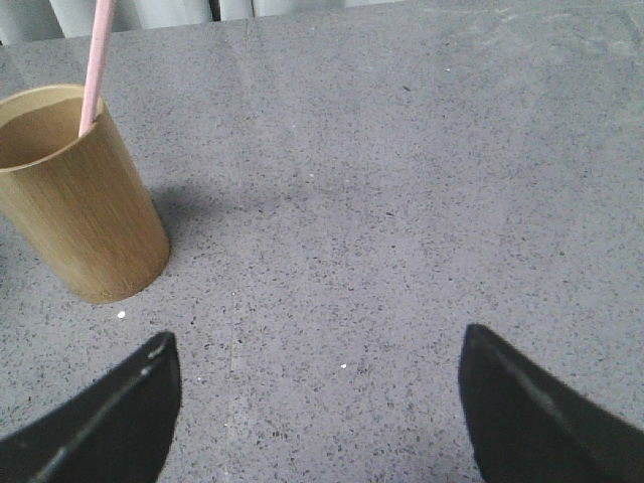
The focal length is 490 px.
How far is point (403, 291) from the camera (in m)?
0.344
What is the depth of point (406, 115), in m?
0.476
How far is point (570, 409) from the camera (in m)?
0.079
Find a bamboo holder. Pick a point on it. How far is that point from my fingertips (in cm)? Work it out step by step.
Where the fingertips would meet: at (331, 365), depth ≈ 11.7 cm
Bamboo holder: at (72, 191), depth ≈ 28.0 cm
Ahead = object depth - fingertip depth = 28.0 - 11.7 = 16.3 cm
Right of the fingertips ≈ -14.1 cm
Down from the fingertips ≈ -5.3 cm
Total distance = √(ahead² + right² + down²) = √(16.3² + (-14.1)² + (-5.3)²) = 22.2 cm
